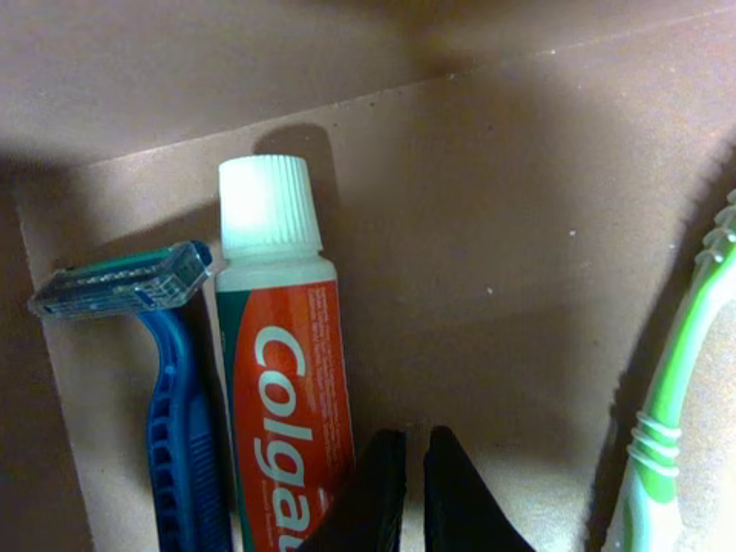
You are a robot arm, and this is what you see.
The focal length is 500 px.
Input: Straight-line distance, the box floor seen at (522, 247) to the green toothbrush seen at (678, 359) in cm?
Output: 4
Input: Tell me whether the box floor seen at (522, 247) is closer to the camera than the surface at (454, 499).
Output: nope
Input: depth of the Colgate toothpaste tube seen at (284, 385)
I need it in cm.
Output: 9
Input: Estimate the distance between the camera and the green toothbrush seen at (678, 359). I need it in cm.
Output: 9
Input: The surface at (321, 371) is less than 5.4 centimeters from camera, true?
Output: nope
Input: How far away from the viewer does the blue razor seen at (166, 377) sit in cm?
Output: 10
Input: What distance is the surface at (95, 111) from the camera at in cm?
Output: 9
